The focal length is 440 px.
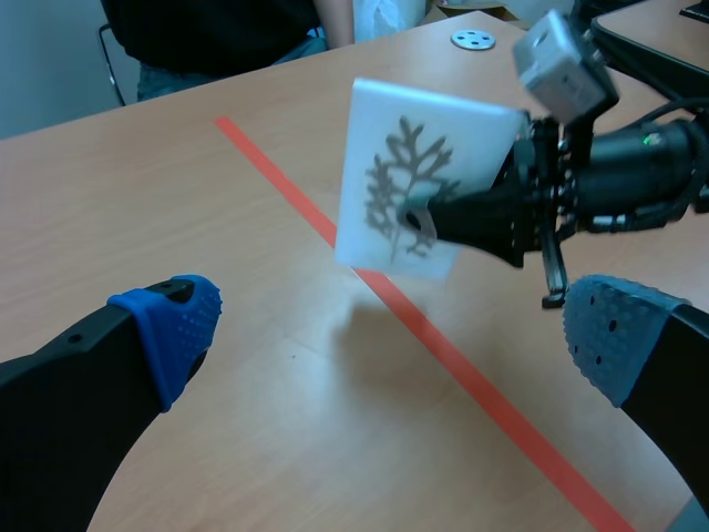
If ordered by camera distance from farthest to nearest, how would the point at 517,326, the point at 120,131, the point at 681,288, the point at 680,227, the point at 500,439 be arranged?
1. the point at 120,131
2. the point at 680,227
3. the point at 681,288
4. the point at 517,326
5. the point at 500,439

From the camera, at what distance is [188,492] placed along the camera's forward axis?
10.93 inches

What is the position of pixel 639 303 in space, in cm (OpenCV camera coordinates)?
(5.6, 0.6, 8.5)

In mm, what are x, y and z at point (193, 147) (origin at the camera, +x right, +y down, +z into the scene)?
(-194, -150, 510)

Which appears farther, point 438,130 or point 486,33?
point 486,33

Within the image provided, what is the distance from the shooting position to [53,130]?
1.708 feet

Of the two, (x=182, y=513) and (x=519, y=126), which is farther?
(x=182, y=513)

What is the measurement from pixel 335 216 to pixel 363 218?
140 millimetres

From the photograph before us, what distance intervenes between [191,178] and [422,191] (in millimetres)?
298

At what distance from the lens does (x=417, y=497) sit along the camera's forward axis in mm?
281

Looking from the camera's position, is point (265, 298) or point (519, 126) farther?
point (265, 298)

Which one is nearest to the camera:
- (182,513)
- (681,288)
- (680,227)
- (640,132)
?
(640,132)

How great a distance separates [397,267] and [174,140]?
0.343 metres

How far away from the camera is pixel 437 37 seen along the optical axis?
737mm

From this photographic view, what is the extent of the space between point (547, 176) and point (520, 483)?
0.654 ft

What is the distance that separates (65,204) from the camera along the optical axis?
1.446ft

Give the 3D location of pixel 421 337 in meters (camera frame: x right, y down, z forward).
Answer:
(0.052, 0.051, 0.357)

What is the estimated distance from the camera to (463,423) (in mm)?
313

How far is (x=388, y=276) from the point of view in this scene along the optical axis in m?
0.397

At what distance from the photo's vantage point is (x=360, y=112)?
9.89 inches

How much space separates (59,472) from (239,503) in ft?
0.776

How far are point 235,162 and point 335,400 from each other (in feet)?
1.008

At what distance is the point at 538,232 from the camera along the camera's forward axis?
0.822 feet
